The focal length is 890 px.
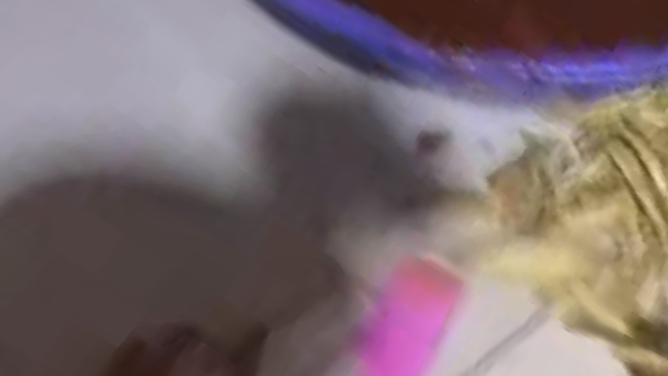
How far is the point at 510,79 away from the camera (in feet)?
1.800

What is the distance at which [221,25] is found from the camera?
673 mm

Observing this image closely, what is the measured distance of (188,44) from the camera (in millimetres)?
663

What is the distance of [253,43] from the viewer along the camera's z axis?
69.3 centimetres

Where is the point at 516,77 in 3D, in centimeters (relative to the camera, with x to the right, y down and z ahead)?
(11.4, -6.9, 54.8)

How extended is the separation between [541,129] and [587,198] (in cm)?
5.5

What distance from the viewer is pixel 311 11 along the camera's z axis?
22.70 inches

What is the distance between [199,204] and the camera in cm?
57.4

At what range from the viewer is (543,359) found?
0.491m

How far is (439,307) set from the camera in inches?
20.45

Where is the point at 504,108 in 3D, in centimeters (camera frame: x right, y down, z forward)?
(10.6, -5.0, 54.9)

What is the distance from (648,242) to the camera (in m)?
0.516

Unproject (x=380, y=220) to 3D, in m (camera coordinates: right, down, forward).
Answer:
(0.030, 0.020, 0.553)
